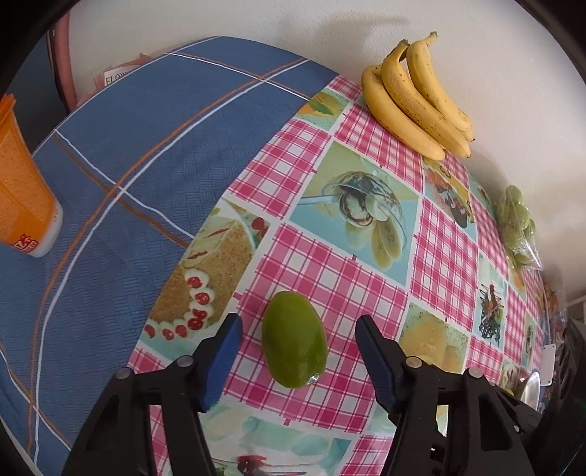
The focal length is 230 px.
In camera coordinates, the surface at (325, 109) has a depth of 23.6 cm.
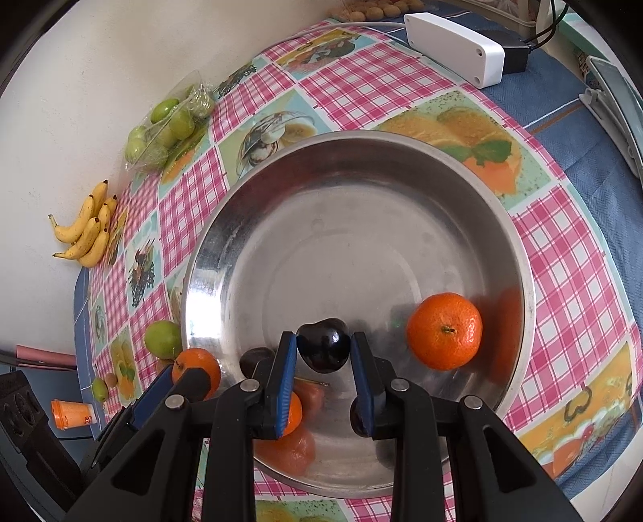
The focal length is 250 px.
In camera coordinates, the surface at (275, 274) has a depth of 18.8 cm.
